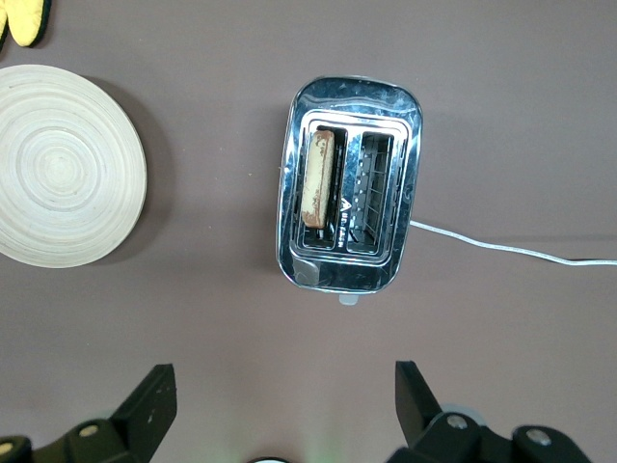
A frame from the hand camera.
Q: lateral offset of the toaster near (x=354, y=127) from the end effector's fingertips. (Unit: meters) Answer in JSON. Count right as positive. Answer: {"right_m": 0.062}
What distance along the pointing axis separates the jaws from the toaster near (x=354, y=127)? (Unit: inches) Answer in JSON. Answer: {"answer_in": 10.6}
